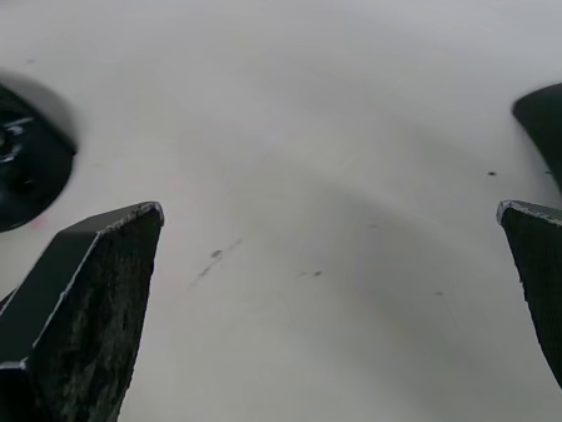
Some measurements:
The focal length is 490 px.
Not the pixel distance, the real one: how far is pixel 250,271 from pixel 522,138? A rough figure will do.
approximately 5 in
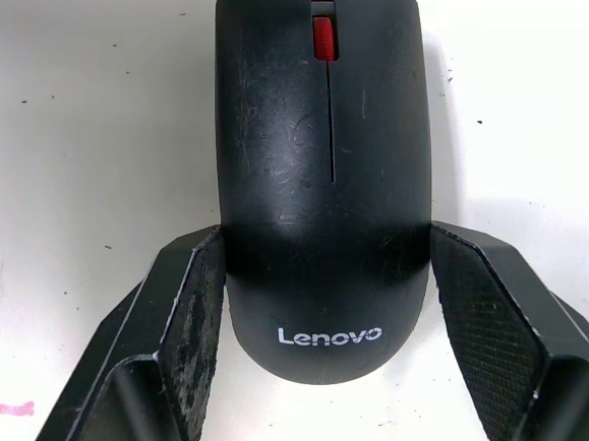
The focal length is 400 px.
Not the pixel distance, the real one: how far is the red wheel at 324,39 from the cover at 320,275? A rough figure will do.
approximately 2 in
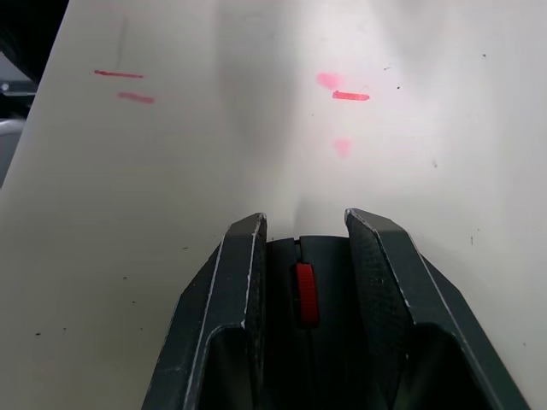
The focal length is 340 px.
Not the pixel distance, the real one: how far is the red scroll wheel at 306,295 from pixel 444,226? A rough figure will do.
approximately 2 in
